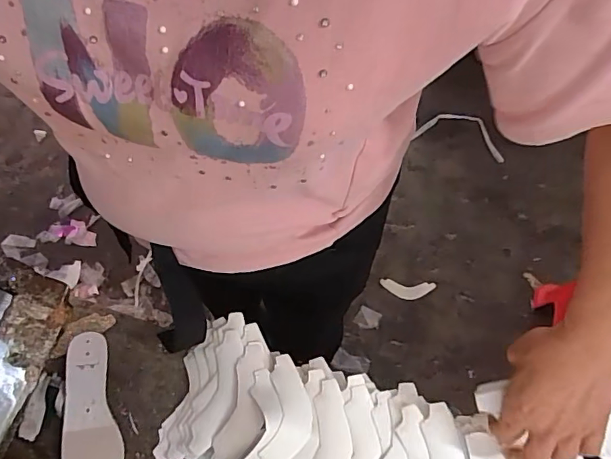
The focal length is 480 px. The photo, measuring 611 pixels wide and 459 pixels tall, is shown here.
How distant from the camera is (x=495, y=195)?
56.74 inches

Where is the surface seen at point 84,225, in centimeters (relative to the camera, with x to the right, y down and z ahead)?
(-63.7, -1.1, 132.2)

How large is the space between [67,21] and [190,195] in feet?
0.380

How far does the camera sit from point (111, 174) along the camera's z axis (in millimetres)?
297

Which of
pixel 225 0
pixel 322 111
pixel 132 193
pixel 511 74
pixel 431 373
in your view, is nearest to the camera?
pixel 225 0

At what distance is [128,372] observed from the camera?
0.484 m

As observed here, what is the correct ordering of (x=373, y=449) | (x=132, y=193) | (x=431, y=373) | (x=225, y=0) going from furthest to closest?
(x=431, y=373)
(x=373, y=449)
(x=132, y=193)
(x=225, y=0)

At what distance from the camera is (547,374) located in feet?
1.210

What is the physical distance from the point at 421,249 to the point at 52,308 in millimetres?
1138

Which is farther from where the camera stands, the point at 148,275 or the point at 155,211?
the point at 148,275

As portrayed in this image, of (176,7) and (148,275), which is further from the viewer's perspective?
(148,275)

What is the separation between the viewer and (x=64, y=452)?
433 millimetres

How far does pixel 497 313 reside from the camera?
1281mm

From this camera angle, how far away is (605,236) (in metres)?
0.332

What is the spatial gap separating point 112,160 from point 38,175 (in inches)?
51.98

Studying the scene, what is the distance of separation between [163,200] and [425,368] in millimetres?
1066

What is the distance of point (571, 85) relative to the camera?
0.246m

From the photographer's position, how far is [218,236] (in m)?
0.339

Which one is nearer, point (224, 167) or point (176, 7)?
point (176, 7)

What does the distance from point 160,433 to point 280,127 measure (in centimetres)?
37.2

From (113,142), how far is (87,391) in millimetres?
318

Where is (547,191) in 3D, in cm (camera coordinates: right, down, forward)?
(67.9, -10.9, 147.3)

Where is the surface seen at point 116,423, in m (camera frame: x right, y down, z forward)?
(-0.188, 0.192, 0.460)
